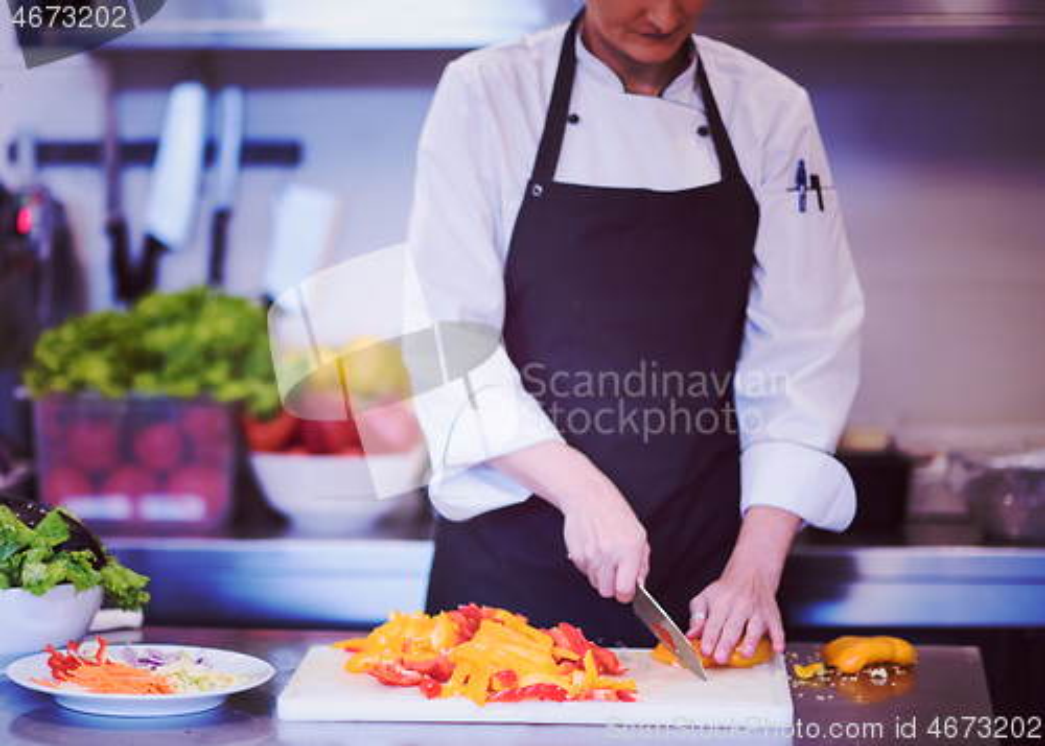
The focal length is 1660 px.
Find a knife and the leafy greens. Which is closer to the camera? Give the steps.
Knife: pixel (174, 180), depth ~ 270.1 cm
Leafy greens: pixel (164, 352), depth ~ 242.8 cm
Depths: 242.8 < 270.1
Closer to the camera: leafy greens
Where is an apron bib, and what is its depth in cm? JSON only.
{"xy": [621, 381], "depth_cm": 194.7}
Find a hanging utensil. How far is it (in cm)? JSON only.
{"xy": [113, 193], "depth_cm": 269.4}
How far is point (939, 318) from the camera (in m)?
2.655
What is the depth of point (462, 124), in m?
1.920
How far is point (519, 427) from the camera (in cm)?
181.9
